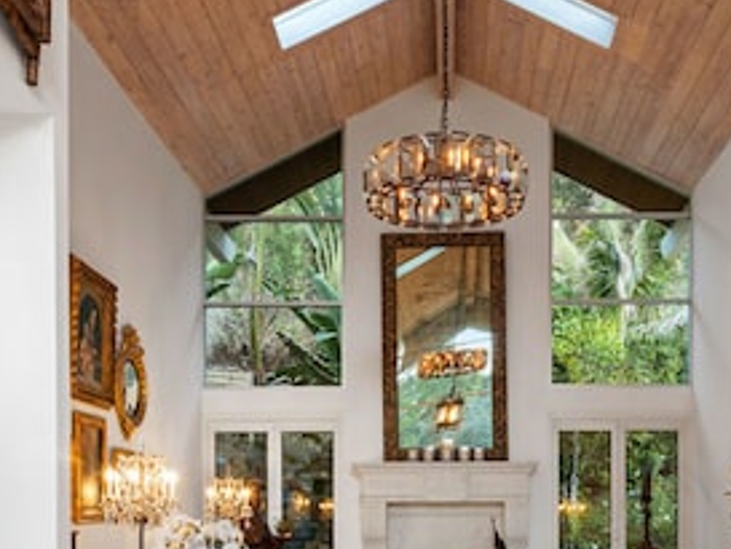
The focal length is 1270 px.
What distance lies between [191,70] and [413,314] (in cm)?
343

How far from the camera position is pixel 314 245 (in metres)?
12.0

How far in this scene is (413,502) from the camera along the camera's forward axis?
1134 centimetres

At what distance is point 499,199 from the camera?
8371 millimetres

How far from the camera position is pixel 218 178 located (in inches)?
461

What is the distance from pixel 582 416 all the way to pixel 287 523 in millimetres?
2879

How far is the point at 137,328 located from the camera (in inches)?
377

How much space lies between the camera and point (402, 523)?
1141cm

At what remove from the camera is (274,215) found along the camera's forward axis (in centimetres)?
1207

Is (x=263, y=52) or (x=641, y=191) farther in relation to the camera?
(x=641, y=191)

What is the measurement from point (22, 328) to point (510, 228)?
7424 millimetres

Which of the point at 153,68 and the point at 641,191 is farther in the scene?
the point at 641,191

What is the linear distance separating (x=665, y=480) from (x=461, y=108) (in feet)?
12.9

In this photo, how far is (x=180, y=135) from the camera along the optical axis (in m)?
10.3

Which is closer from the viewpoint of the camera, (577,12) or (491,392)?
(577,12)

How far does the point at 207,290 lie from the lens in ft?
39.2

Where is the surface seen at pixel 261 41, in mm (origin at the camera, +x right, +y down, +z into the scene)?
(-737, -1655, 9329)

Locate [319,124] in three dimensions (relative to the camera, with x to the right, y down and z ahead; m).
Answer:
(-0.40, -1.35, 11.74)

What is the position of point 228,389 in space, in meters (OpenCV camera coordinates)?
(-1.26, 1.07, 11.78)

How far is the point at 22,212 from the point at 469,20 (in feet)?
20.4

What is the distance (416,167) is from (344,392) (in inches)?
164
